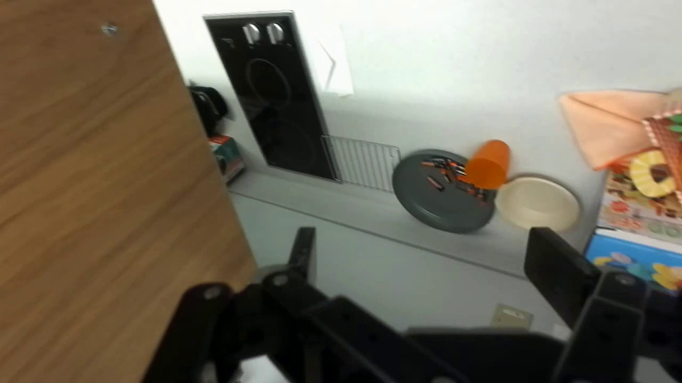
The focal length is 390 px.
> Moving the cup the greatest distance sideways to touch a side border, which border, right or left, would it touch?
left
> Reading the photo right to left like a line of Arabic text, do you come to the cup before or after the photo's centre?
before
